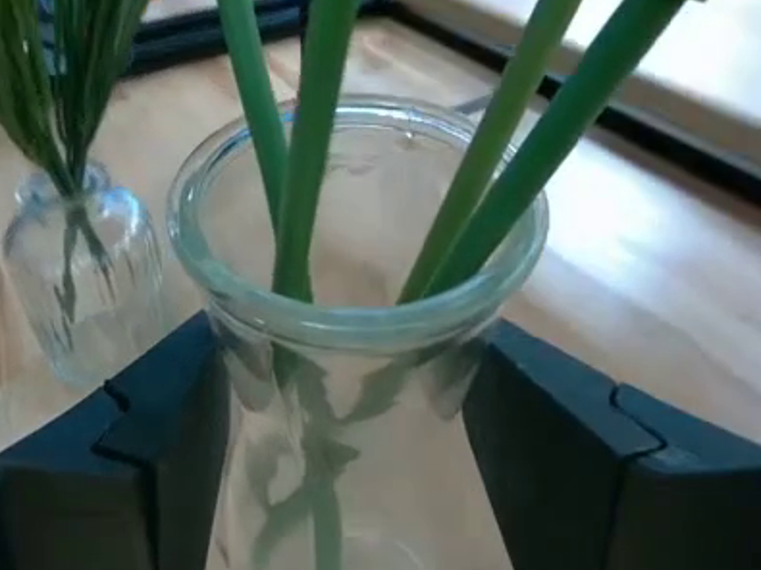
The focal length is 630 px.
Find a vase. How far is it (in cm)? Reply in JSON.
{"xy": [79, 247], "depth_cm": 25.0}
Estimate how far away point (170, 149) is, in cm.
44.4
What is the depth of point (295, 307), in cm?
7.4
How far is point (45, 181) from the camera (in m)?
0.249
